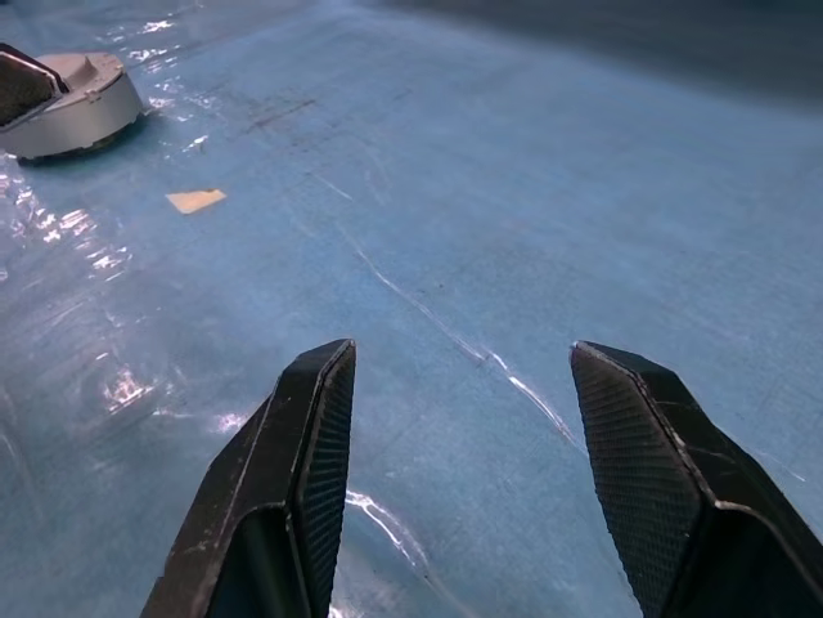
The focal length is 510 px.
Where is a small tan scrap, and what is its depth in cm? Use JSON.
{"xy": [196, 201], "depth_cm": 27.7}
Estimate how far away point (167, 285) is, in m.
0.23
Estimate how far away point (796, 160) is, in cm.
24.3
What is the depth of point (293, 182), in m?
0.28
